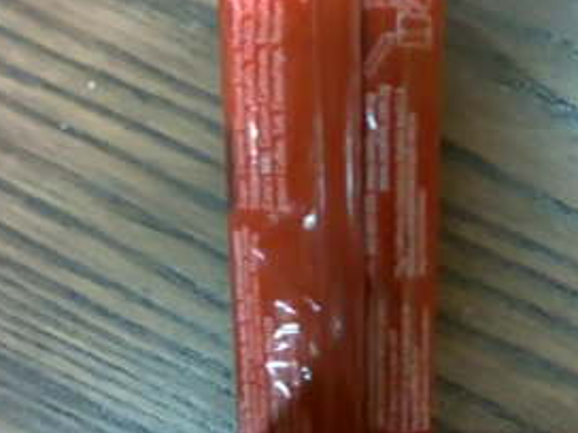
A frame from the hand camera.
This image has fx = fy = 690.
(1) For this image, is the surface at <75, 124> less than 26 centimeters away from the camera?
Solution: Yes.
(2) I'm wondering how far the surface at <381, 270> is from the surface at <285, 30>. Answer in a sentence.
Solution: That's roughly 3.1 centimeters.
(3) Check: the surface at <200, 338> nearer than 20 centimeters to camera?
Solution: Yes.
(4) Based on this photo, what's the distance between the surface at <447, 431> and the surface at <179, 75>? Tell me briefly.
Solution: approx 6.4 centimeters
(5) Tell me how far into the scene the surface at <381, 270> sits, measured from the camera. Answer in a sentence.
Solution: The depth is 8.4 centimeters.
(6) Range to the surface at <179, 75>? Answer in a sentence.
Solution: That's 10.0 centimeters.
(7) How far off is the surface at <562, 92> from whoever took this picture? Tell me briefly.
Solution: Close to 8.9 centimeters.
(8) What depth would a depth sensor at the camera report for the surface at <285, 30>? Tell me briefly.
Solution: 8.3 centimeters or so.
